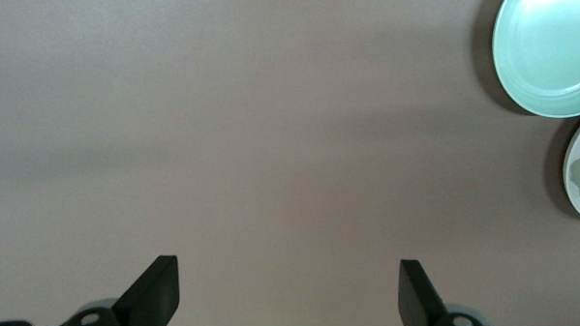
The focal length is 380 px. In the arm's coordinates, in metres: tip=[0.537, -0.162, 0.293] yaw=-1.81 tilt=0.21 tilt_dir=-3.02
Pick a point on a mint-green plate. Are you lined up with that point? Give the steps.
Mint-green plate: at (556, 35)
Where the gripper would land: (285, 118)
Gap right in the image: about 0.324 m
Gap up in the image: about 0.091 m
Image right, in the arm's axes = (cos(yaw), sin(yaw)) = (cos(-1.81), sin(-1.81)) = (-0.237, -0.972)
Image up, in the arm's axes = (-sin(yaw), cos(yaw)) = (0.972, -0.237)
Move = gap right * image right + gap up * image up = 0.324 * (-0.237, -0.972) + 0.091 * (0.972, -0.237) = (0.012, -0.336) m
Goal = tip + move = (0.537, -0.162) + (0.012, -0.336) = (0.549, -0.498) m
Distance to move = sqrt(0.012^2 + (-0.336)^2) = 0.336 m
Lined up (within 0.02 m)? 0.336 >= 0.02, so no
